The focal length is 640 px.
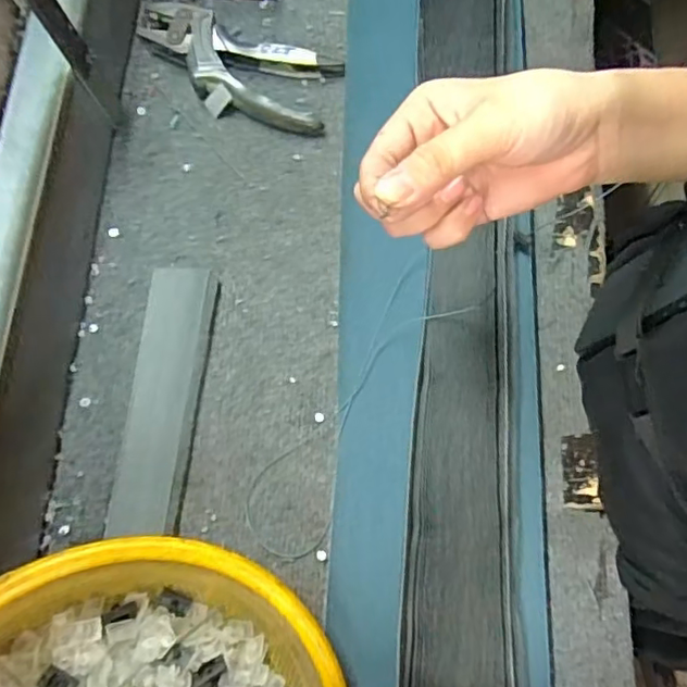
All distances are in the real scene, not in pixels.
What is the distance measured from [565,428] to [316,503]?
0.185 metres

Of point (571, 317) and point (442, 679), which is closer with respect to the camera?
point (442, 679)

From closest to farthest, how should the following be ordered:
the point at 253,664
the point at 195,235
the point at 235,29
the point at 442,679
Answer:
the point at 442,679
the point at 253,664
the point at 195,235
the point at 235,29

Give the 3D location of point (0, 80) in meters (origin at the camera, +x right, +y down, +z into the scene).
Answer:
(-0.239, -0.186, 0.490)

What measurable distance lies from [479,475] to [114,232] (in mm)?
345

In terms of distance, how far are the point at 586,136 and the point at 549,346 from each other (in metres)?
0.215

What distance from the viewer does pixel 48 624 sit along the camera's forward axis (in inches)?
16.02

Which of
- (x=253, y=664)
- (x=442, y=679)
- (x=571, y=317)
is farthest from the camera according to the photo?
(x=571, y=317)

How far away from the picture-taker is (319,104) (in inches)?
21.82

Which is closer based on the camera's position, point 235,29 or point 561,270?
point 561,270

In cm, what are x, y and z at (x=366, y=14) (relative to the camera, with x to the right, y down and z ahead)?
(2.3, -29.7, 57.9)

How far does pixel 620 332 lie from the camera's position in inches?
14.74

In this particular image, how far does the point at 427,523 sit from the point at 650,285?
0.659 ft

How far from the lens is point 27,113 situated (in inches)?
19.32

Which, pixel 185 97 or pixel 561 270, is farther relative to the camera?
pixel 185 97

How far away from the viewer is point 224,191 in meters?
0.538

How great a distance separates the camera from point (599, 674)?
0.404 m

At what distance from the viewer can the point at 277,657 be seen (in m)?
0.418

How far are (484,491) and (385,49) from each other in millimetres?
392

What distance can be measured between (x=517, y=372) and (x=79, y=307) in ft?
1.088

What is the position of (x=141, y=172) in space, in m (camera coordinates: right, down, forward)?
(-0.162, -0.141, 0.553)

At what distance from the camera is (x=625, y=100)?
283 mm

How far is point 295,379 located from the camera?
0.484m
